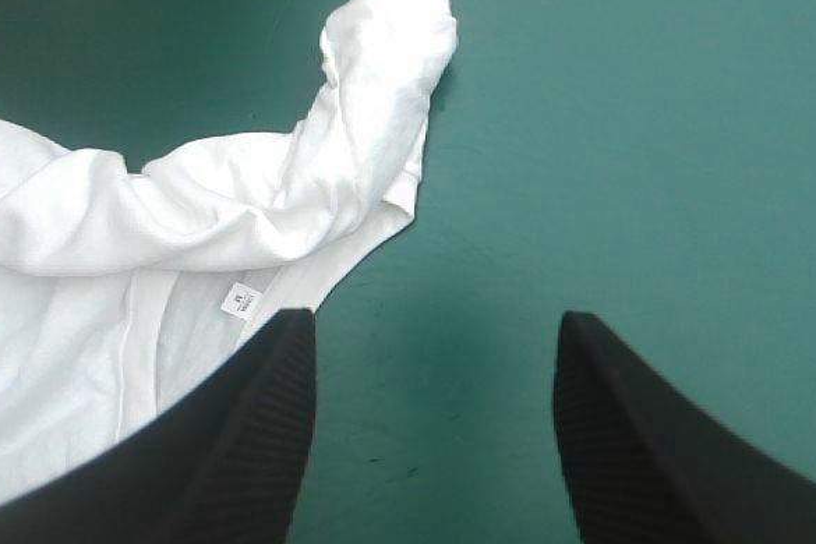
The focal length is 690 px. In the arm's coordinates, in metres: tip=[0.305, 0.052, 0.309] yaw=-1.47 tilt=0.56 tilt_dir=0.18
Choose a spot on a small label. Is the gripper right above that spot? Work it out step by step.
Small label: at (240, 299)
Going straight down, the gripper lands at: (449, 333)
Gap right in the image ≈ -0.102 m
Gap up in the image ≈ 0.014 m
Image right, in the arm's axes = (cos(yaw), sin(yaw)) = (cos(-1.47), sin(-1.47)) = (0.101, -0.995)
Image up, in the arm's axes = (-sin(yaw), cos(yaw)) = (0.995, 0.101)
Move = gap right × image right + gap up × image up = -0.102 × (0.101, -0.995) + 0.014 × (0.995, 0.101) = (0.004, 0.103) m
Target = tip + move = (0.305, 0.052) + (0.004, 0.103) = (0.309, 0.155) m
Distance to move = √(0.004² + 0.103²) = 0.103 m
Lined up (within 0.02 m)? 0.103 ≥ 0.02, so no
